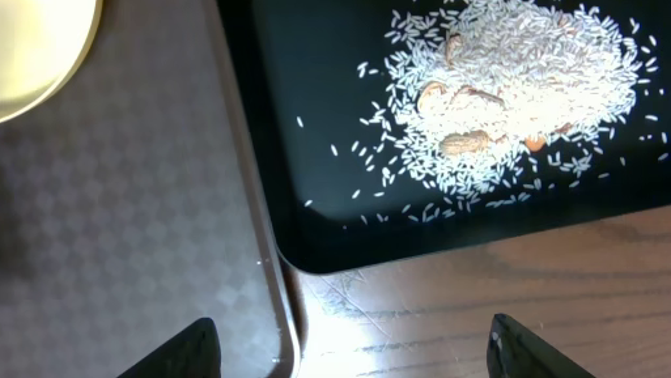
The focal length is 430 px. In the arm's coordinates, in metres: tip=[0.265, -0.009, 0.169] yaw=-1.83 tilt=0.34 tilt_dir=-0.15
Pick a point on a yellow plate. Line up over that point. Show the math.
Yellow plate: pixel (13, 11)
Where the gripper would land: (357, 226)
Error right in the picture ≈ -0.218 m
Error up in the picture ≈ 0.135 m
Picture right, in the arm's axes = (cos(yaw), sin(yaw)) = (cos(-1.83), sin(-1.83)) = (-0.256, -0.967)
Picture up, in the arm's axes = (-sin(yaw), cos(yaw)) = (0.967, -0.256)
Move = error right × picture right + error up × picture up = -0.218 × (-0.256, -0.967) + 0.135 × (0.967, -0.256) = (0.186, 0.176) m
Goal = tip + move = (0.265, -0.009) + (0.186, 0.176) = (0.451, 0.167) m
Distance to move = √(0.186² + 0.176²) = 0.256 m
Lined up before moving (within 0.02 m)? 0.256 ≥ 0.02, so no
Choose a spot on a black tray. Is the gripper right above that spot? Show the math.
Black tray: pixel (306, 16)
Where the gripper would land: (357, 226)
Error right in the picture ≈ -0.032 m
Error up in the picture ≈ 0.129 m
Picture right, in the arm's axes = (cos(yaw), sin(yaw)) = (cos(-1.83), sin(-1.83)) = (-0.256, -0.967)
Picture up, in the arm's axes = (-sin(yaw), cos(yaw)) = (0.967, -0.256)
Move = error right × picture right + error up × picture up = -0.032 × (-0.256, -0.967) + 0.129 × (0.967, -0.256) = (0.133, -0.002) m
Goal = tip + move = (0.265, -0.009) + (0.133, -0.002) = (0.398, -0.011) m
Distance to move = √(0.133² + (-0.002)²) = 0.133 m
Lined up (within 0.02 m)? 0.133 ≥ 0.02, so no
